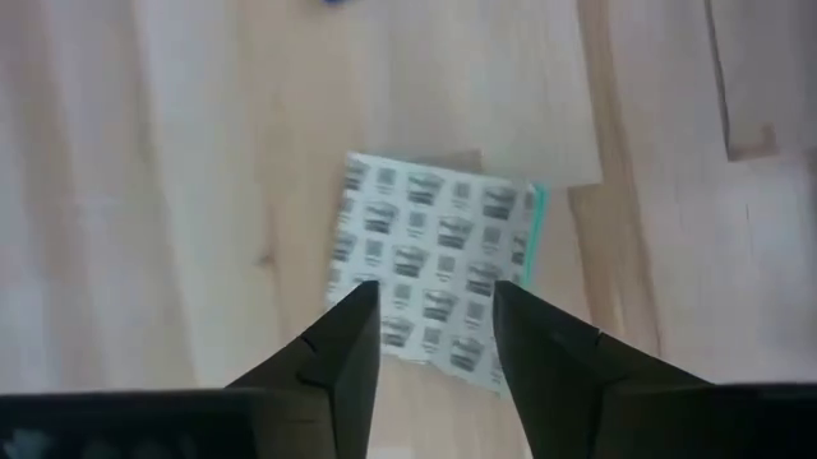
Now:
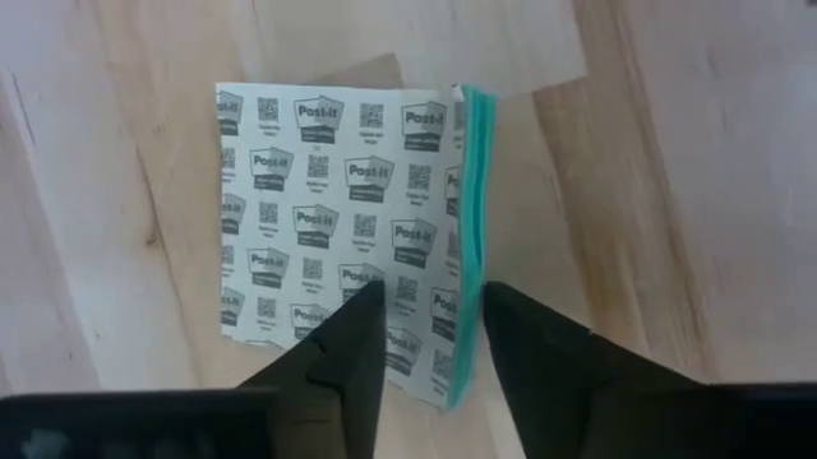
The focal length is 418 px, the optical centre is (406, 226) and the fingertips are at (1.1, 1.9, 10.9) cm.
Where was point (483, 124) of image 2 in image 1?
[541, 207]
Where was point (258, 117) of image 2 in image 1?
[377, 180]
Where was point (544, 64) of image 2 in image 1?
[576, 171]
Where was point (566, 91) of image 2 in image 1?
[588, 190]
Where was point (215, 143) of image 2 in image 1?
[334, 194]
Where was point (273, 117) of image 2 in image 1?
[389, 182]
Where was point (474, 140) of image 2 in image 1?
[532, 215]
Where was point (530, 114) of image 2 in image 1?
[565, 201]
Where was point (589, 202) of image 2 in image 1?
[597, 260]
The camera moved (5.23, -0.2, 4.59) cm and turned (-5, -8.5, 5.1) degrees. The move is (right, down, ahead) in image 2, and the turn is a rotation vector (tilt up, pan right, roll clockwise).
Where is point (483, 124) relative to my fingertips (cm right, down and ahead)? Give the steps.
Same point in image 1: (541, 207)
Lens distortion: small
Corrected for the turn = (541, 207) rotated by (5, 8.5, -5.1) degrees = (611, 152)
Disparity in x = 611 - 483 = 128 px
Pixels from centre = 611 - 406 = 205 px
Depth = (focal length * move right - pixels from centre * move ahead) / disparity = (418 * 5.23 - 205 * 4.59) / 128 = (2186.14 - 940.95) / 128 = 1245.19 / 128 = 9.7 cm
Right of the camera = (x - centre x) * depth / focal length = (483 - 406) * 9.7 / 418 = 1.8 cm
Down from the camera = (y - centre y) * depth / focal length = (124 - 226) * 9.7 / 418 = -2.4 cm
From the fingertips = (right, down, depth) - fingertips = (1.8, -2.4, 9.7) - (1.1, 1.9, 10.9) = (0.7, -4.3, -1.2) cm
Would the fingertips close on that exact spot? no
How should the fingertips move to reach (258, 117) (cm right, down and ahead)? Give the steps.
Same point in image 1: (377, 180)
Lens distortion: small
Corrected for the turn = (377, 180) rotated by (5, 8.5, -5.1) degrees = (433, 143)
Disparity in x = 433 - 258 = 175 px
Pixels from centre = 433 - 406 = 27 px
Depth = (focal length * move right - pixels from centre * move ahead) / disparity = (418 * 5.23 - 27 * 4.59) / 175 = (2186.14 - 123.93) / 175 = 2062.21 / 175 = 11.8 cm
Right of the camera = (x - centre x) * depth / focal length = (258 - 406) * 11.8 / 418 = -4.2 cm
Down from the camera = (y - centre y) * depth / focal length = (117 - 226) * 11.8 / 418 = -3.1 cm
From the fingertips = (right, down, depth) - fingertips = (-4.2, -3.1, 11.8) - (1.1, 1.9, 10.9) = (-5.3, -5.0, 0.9) cm
Would the fingertips close on that exact spot? no
